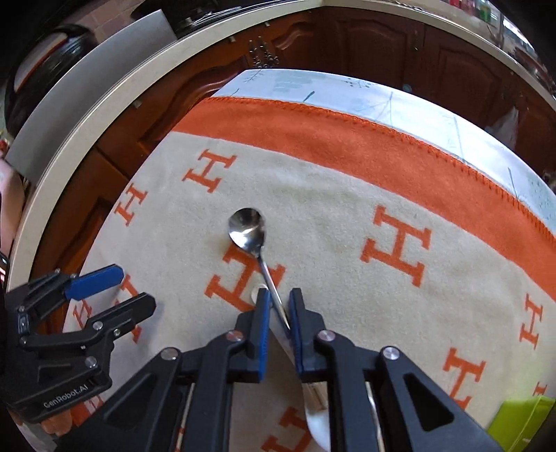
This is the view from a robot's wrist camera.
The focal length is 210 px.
### How far back from the lens is the metal spoon at (246, 230)?
The depth is 14.7 centimetres.

### Which is nearer in depth, the surface at (335, 277) or the surface at (416, 154)?
It's the surface at (335, 277).

### How far back from the lens is the surface at (123, 158)?
About 25.7 centimetres.

### Depth to the surface at (138, 100), please.
Maybe 21.8 centimetres.

### Roughly how much farther back than the surface at (442, 321) is the surface at (353, 193)?
Just about 4.6 centimetres.

### Let me know the depth of the surface at (387, 330).
10.9 centimetres or so.

